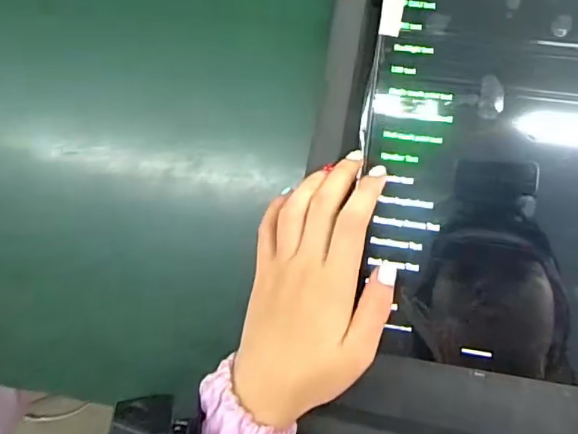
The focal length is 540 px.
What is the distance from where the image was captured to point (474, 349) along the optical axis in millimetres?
320

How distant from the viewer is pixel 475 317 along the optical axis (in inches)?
12.74

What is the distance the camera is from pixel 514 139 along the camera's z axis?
30.9 centimetres

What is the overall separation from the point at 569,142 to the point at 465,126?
0.06m

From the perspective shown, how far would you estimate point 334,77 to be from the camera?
339mm

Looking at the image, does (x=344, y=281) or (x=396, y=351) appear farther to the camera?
(x=396, y=351)

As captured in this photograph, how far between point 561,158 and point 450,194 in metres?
0.07

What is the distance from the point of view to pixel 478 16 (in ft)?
1.01

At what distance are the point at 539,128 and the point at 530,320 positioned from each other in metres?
0.12

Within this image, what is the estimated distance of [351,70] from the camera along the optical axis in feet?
1.10

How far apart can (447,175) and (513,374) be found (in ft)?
0.42

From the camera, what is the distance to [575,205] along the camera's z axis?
300 mm

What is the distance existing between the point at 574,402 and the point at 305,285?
0.18m

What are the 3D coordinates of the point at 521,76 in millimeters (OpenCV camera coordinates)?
(140, -85, 307)

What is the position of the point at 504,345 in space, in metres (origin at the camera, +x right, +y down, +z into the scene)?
(0.132, 0.080, 0.319)

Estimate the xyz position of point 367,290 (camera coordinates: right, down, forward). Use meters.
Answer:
(0.044, 0.040, 0.298)

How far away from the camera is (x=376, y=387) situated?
333 mm

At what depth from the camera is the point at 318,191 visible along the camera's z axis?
1.028 ft

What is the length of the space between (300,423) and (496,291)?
0.465 ft
